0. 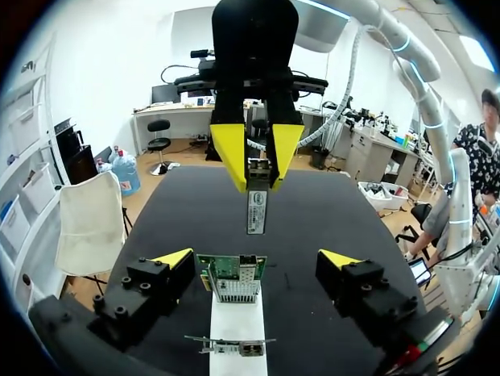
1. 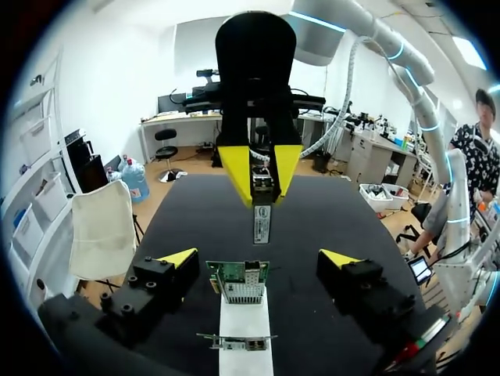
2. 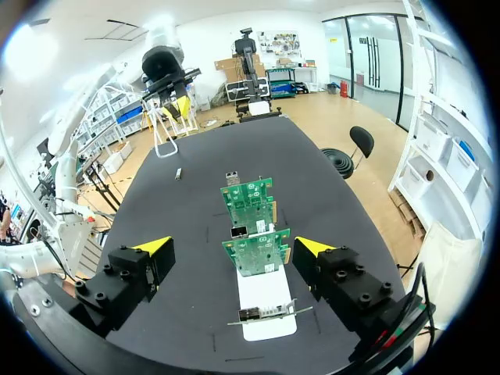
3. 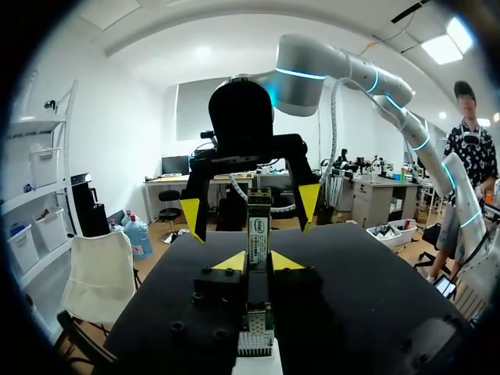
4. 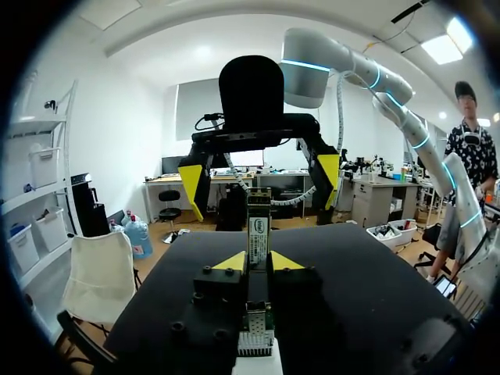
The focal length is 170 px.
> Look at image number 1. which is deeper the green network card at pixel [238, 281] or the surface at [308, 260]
The surface at [308, 260]
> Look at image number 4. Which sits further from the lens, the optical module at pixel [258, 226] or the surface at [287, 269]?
The optical module at pixel [258, 226]
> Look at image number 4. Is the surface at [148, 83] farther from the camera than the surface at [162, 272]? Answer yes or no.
Yes
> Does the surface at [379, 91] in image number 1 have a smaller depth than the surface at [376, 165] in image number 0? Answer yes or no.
No
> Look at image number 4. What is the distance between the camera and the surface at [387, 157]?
233 cm
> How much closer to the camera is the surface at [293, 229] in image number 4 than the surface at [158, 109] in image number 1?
181 cm
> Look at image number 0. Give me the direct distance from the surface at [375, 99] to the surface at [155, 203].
348 cm
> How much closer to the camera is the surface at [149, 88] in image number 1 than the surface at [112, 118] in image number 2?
141 cm
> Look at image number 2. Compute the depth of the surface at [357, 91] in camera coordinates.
283 cm
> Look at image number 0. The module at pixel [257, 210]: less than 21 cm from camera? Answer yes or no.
Yes
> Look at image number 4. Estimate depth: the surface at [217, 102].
263 cm
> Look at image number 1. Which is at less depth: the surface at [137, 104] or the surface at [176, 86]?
The surface at [137, 104]
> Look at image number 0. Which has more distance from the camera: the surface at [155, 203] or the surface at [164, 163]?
The surface at [164, 163]
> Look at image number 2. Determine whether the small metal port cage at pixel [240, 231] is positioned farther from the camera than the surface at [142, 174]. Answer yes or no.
No
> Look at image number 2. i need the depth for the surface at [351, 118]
215 cm
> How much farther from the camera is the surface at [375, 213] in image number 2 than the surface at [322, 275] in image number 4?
63 cm
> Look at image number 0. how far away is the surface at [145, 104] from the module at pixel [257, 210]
313 cm
